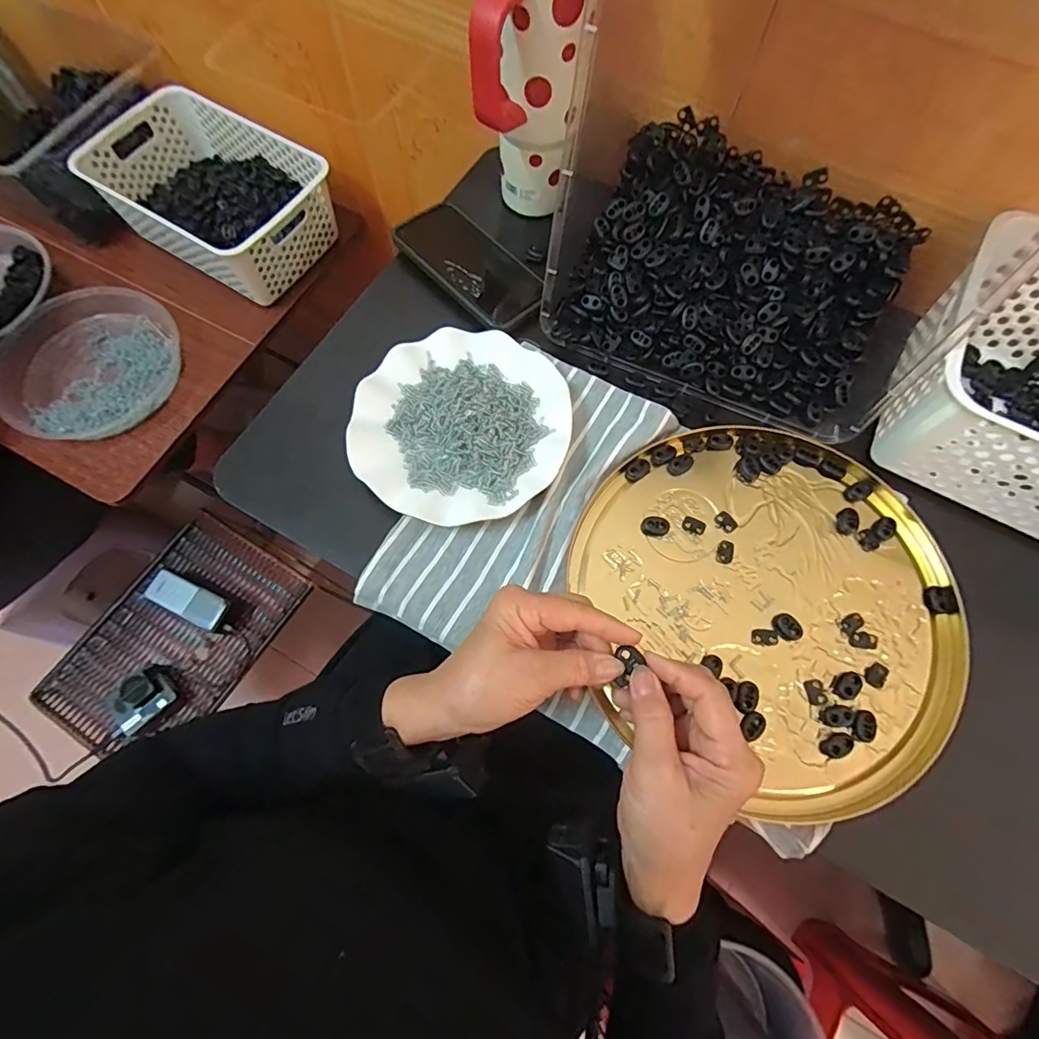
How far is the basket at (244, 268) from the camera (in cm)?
73.6
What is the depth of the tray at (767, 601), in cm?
39.7
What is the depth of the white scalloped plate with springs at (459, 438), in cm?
43.5
